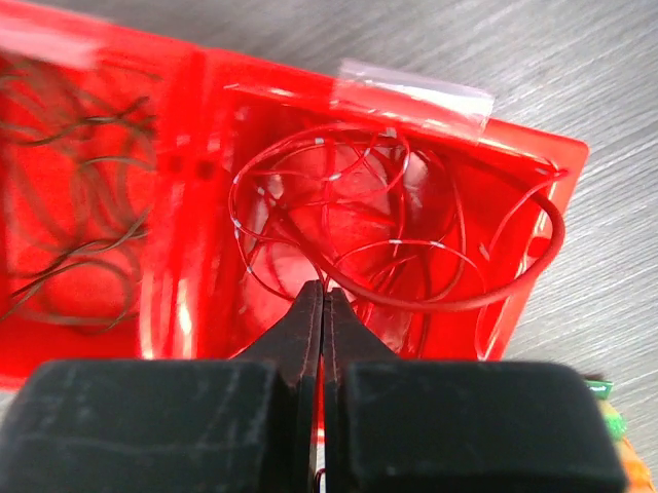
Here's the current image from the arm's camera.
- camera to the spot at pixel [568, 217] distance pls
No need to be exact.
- 21 centimeters.
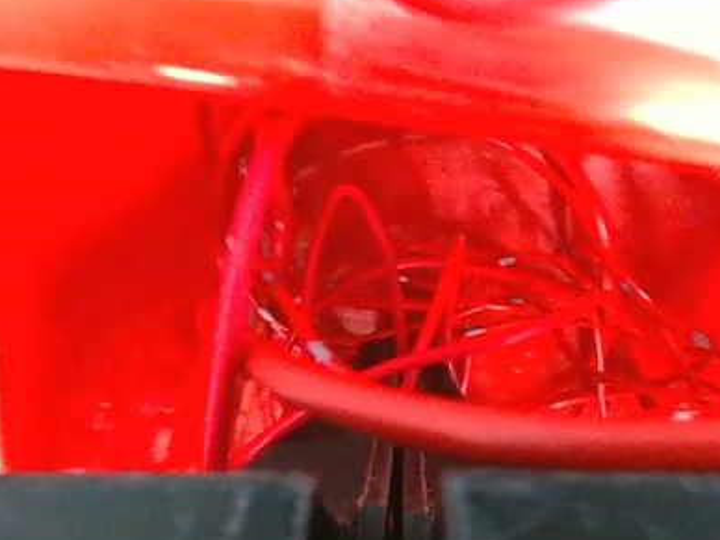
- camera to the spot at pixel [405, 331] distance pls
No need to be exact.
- 14 centimeters.
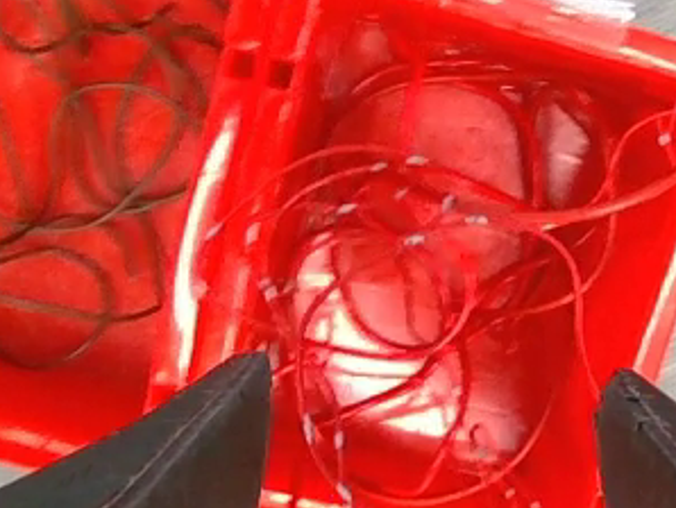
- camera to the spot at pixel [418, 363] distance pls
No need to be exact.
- 31 centimeters.
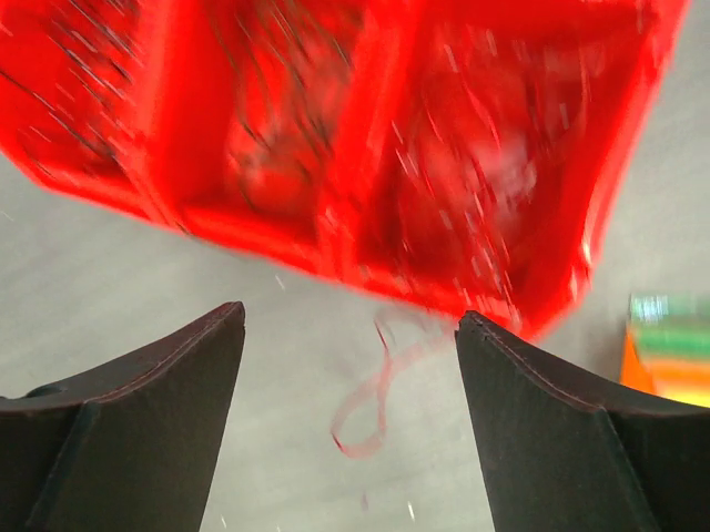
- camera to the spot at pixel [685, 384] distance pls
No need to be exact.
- 23 centimeters.
